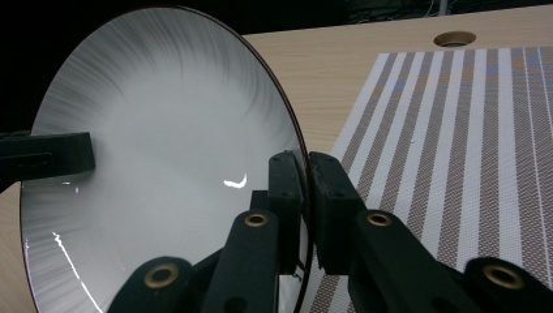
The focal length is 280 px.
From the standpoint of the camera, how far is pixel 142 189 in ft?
0.537

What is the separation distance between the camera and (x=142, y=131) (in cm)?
16.3

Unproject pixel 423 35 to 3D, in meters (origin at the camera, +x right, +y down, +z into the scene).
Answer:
(0.217, -0.178, 0.415)

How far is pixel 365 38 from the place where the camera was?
1.505 ft

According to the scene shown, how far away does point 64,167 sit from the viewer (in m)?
0.158

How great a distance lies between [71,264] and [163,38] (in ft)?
0.458

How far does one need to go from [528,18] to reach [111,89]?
497 mm

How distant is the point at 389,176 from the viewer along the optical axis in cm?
25.0

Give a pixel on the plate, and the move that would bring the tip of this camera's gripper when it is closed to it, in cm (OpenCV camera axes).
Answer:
(162, 131), offset (-7.2, -2.0, 4.5)

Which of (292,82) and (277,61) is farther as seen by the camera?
(277,61)

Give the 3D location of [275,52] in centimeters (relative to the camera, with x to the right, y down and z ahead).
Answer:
(0.0, -18.7, 51.2)

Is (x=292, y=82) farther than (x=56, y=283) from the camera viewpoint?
Yes

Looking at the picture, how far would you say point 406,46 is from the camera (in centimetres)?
40.6

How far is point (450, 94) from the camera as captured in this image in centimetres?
30.6

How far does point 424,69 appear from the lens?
1.154ft

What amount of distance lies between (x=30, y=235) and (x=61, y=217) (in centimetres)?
1.7

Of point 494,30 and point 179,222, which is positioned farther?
point 494,30

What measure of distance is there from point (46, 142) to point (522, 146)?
0.341 m
